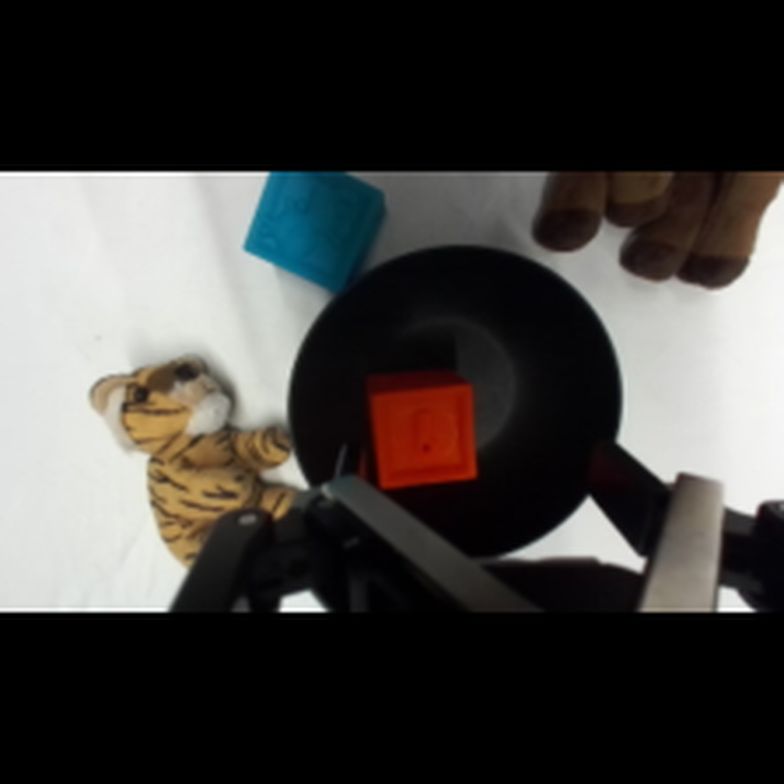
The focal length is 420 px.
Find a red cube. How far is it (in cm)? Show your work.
Location: (421, 435)
Endpoints: (373, 433), (474, 423)
Size in pixels = √((474 - 373)² + (433 - 423)²) = 101 px
Real size ≈ 4.8 cm
Distance from the camera = focal length × real size / size in pixels = 420 × 4.8 / 101 = 20.0 cm
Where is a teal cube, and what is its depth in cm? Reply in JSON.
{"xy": [316, 229], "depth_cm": 21.4}
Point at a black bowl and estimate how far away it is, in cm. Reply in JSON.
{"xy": [526, 334], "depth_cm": 25.8}
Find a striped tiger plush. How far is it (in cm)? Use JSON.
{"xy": [183, 456], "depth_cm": 25.3}
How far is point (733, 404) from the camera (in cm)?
27.7
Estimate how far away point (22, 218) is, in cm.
26.7
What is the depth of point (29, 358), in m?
0.288
